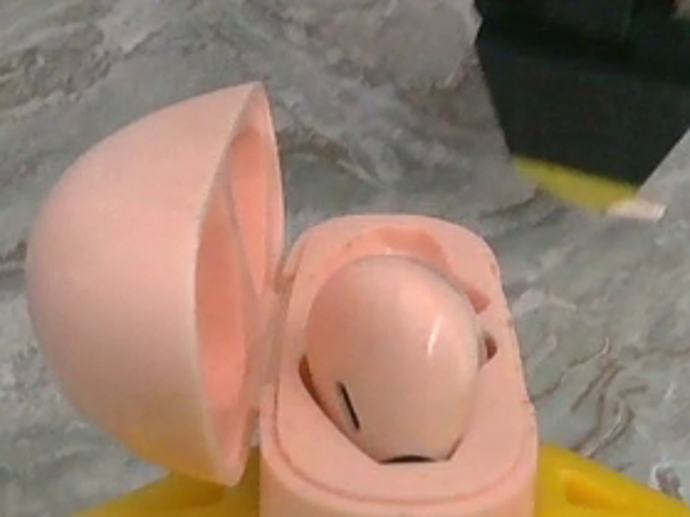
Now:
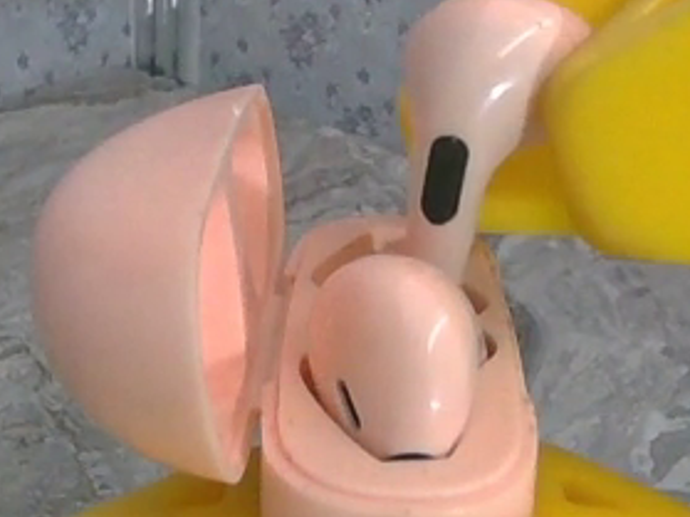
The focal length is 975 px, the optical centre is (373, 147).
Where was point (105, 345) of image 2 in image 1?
on the gripper
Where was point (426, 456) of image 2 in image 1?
moved
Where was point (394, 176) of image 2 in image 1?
out of view
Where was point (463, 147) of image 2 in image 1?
moved
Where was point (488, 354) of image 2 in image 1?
on the gripper
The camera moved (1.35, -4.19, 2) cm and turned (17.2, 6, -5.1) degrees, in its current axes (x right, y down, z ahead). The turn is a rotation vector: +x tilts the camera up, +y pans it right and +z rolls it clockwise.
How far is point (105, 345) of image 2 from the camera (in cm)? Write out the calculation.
Same point in image 1: it moves with the camera, so can't triangulate
Depth by eye ≈ 6.6 cm
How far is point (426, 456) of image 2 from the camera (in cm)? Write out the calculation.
Same point in image 1: it moved, so can't triangulate
Depth by eye ≈ 6.5 cm
